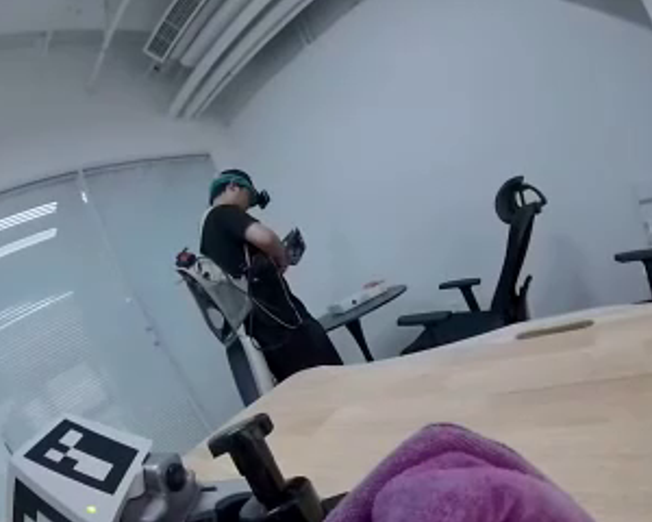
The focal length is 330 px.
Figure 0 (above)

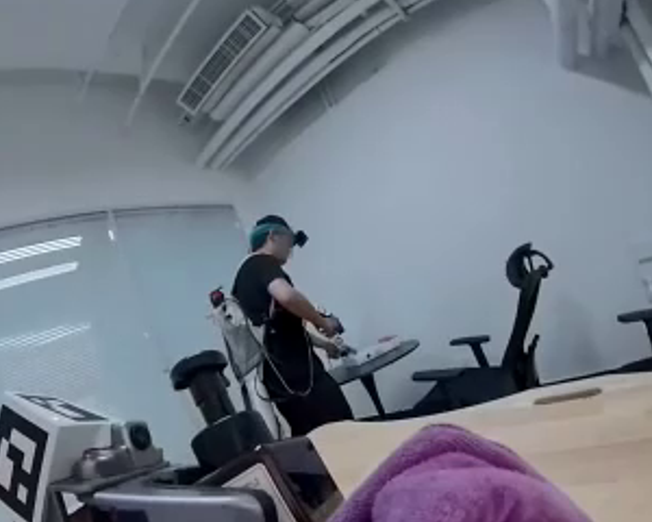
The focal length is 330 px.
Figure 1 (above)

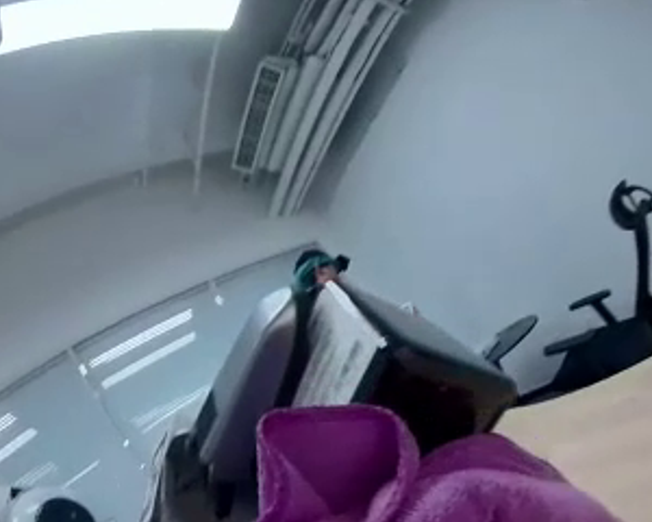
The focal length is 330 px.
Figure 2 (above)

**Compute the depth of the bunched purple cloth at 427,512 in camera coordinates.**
0.065 m

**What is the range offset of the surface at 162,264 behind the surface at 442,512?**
2.496 m

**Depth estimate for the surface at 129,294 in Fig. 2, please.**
2.343 m

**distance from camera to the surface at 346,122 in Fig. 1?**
2.616 m

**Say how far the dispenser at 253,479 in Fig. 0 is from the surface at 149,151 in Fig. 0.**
2.915 m

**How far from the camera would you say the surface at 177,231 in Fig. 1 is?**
2.654 m

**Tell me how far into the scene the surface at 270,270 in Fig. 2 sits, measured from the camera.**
2.860 m

